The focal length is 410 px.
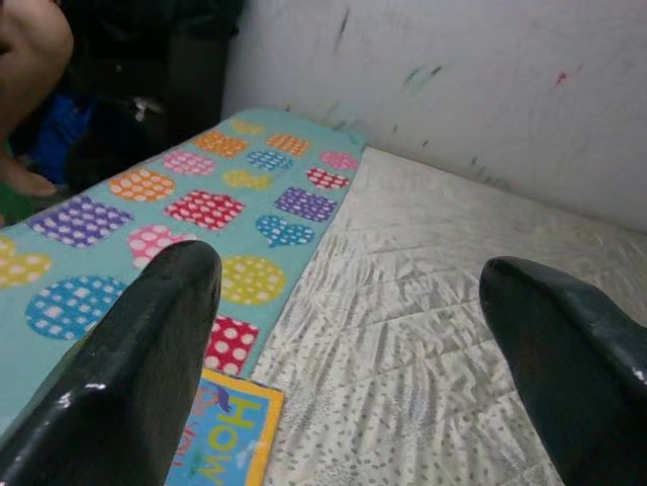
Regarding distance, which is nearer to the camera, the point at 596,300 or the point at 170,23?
the point at 596,300

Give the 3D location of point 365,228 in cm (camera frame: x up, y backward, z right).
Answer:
(3.7, -93.7, 8.6)

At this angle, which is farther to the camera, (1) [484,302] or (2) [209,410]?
(2) [209,410]

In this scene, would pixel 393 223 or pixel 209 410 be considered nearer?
pixel 209 410

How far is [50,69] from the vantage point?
88.3 cm

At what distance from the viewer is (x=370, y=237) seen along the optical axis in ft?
2.991

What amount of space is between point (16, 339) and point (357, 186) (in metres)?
0.818

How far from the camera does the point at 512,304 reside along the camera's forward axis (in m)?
0.089

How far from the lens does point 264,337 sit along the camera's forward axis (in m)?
0.596

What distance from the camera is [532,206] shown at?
52.71 inches

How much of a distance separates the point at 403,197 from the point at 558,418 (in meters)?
1.086

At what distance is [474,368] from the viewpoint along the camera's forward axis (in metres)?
0.645

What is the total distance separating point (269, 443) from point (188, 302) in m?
0.442

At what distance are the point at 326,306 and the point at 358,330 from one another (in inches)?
2.71

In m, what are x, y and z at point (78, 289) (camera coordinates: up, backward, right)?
(-0.063, -0.589, -0.358)

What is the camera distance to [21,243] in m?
0.636

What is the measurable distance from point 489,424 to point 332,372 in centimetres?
22.6

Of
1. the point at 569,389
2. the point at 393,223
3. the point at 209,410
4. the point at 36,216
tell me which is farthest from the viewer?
the point at 393,223

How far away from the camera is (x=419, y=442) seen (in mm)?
512

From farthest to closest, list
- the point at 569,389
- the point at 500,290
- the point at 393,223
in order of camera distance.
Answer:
the point at 393,223
the point at 500,290
the point at 569,389

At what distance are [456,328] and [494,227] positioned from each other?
0.502 metres

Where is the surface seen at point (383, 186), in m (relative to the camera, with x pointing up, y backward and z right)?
(0.163, -1.165, 0.159)

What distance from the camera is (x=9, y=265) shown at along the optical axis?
1.945ft
